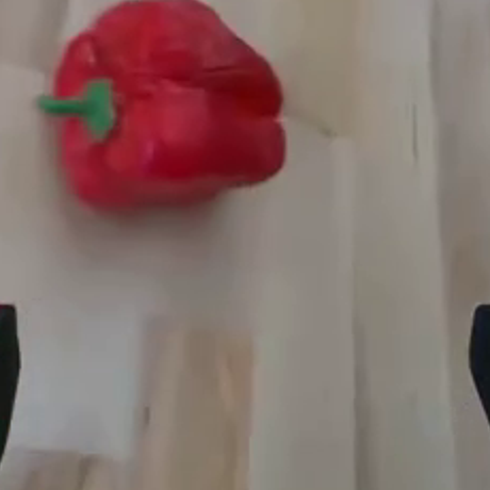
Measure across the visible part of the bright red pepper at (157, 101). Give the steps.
Real span: about 7.3 cm
Edge pixels: (61, 131), (271, 68)
Span in the image = sqrt((271 - 61)^2 + (131 - 68)^2) = 219 px
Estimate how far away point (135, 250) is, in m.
0.245
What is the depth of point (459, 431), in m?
0.276
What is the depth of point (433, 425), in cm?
27.2
